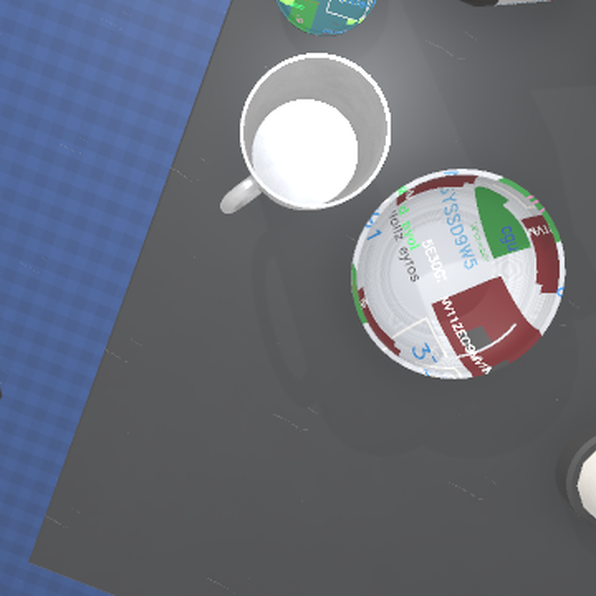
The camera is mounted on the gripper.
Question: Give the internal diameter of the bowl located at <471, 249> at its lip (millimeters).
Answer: 147

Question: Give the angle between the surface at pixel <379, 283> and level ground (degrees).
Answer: 29

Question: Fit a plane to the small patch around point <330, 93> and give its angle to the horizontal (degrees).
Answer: 88

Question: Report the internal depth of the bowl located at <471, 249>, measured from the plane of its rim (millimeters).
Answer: 36

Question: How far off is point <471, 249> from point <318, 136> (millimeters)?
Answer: 150

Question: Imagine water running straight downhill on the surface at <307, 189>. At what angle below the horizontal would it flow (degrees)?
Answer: 0

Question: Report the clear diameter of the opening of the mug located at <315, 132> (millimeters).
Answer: 88

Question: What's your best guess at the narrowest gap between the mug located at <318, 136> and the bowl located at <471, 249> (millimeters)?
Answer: 22

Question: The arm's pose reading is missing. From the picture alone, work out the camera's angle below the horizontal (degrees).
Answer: 82

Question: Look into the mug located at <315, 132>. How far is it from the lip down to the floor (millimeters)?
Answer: 99

